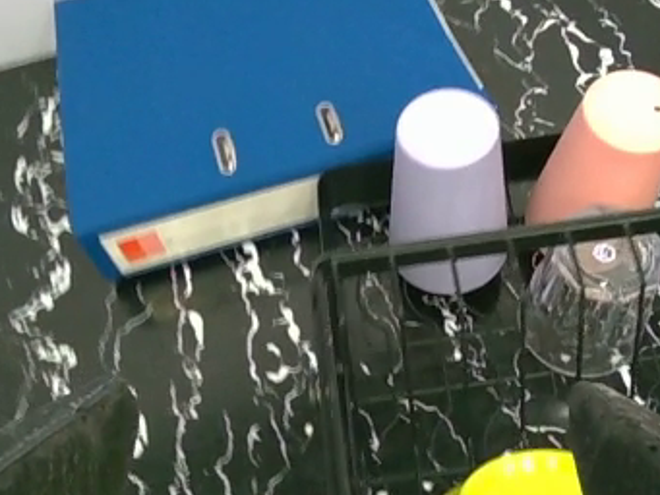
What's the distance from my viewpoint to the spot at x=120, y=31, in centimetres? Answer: 66.0
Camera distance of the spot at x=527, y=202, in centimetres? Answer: 56.0
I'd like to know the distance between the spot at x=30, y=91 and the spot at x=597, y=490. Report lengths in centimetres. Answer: 71.0
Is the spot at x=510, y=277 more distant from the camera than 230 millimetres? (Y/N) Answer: Y
